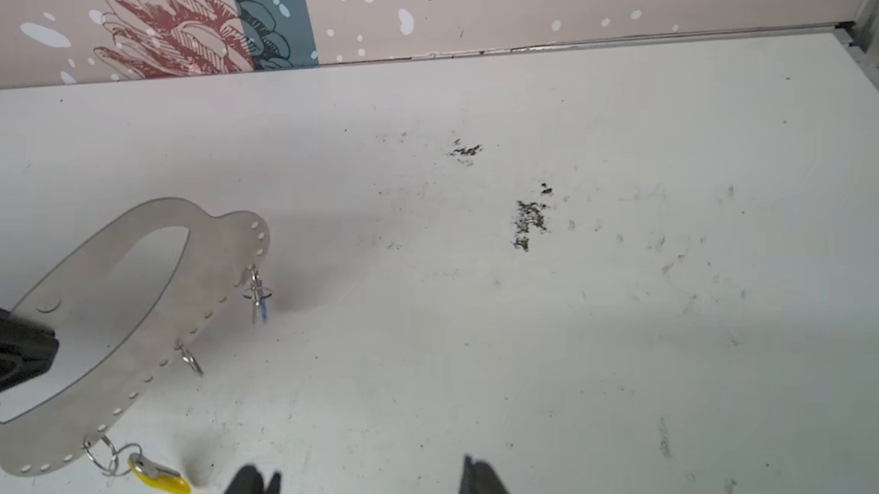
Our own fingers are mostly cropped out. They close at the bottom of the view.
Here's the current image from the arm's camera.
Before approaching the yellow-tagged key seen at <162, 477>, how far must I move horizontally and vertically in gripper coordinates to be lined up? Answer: Left by 11.9 centimetres / down by 19.4 centimetres.
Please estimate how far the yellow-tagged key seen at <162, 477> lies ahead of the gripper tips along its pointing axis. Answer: Approx. 14.3 centimetres.
